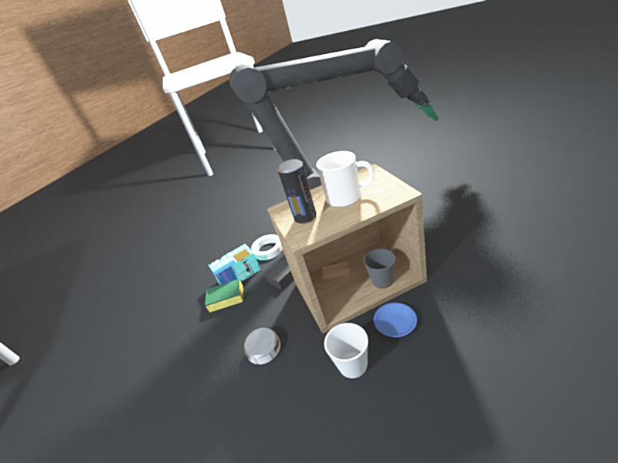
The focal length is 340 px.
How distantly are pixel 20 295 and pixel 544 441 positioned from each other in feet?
5.532

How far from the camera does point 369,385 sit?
70.3cm

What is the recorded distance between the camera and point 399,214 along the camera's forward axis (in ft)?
2.731

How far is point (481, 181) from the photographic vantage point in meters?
1.166

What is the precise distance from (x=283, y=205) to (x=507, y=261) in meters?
0.587

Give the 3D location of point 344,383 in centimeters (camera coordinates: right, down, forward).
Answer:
(7.4, 32.1, 72.0)

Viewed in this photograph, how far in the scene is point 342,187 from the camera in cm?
73.7

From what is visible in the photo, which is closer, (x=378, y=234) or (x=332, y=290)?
(x=332, y=290)

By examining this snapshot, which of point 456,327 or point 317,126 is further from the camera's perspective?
point 317,126

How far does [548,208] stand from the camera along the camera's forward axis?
983mm

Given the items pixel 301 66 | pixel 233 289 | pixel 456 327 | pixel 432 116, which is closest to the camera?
pixel 456 327

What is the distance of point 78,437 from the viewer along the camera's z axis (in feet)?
2.535

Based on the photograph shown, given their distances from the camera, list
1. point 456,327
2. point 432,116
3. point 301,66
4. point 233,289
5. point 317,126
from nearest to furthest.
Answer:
point 456,327 → point 301,66 → point 233,289 → point 432,116 → point 317,126

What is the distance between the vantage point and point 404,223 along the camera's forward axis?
0.828 metres

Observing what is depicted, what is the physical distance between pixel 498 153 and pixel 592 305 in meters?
0.724

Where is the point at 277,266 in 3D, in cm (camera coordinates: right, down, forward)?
(-9.4, 10.6, 102.3)

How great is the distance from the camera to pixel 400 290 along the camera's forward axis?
0.861m

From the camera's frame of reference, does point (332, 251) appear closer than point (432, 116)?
Yes

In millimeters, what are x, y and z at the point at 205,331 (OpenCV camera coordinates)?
(-285, 274, 933)

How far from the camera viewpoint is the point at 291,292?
96.8 centimetres

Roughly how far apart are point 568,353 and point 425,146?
1011mm

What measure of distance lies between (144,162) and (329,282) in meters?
1.844

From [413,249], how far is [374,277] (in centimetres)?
11.9
